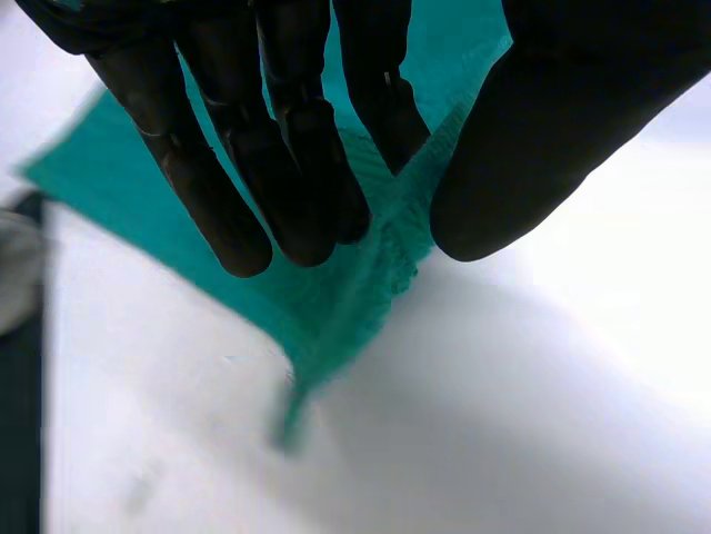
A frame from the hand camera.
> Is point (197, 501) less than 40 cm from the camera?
Yep
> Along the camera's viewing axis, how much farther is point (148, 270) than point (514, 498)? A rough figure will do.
Point (148, 270) is farther by 9 cm.
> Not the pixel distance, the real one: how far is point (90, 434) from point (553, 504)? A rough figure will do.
Around 24 cm.
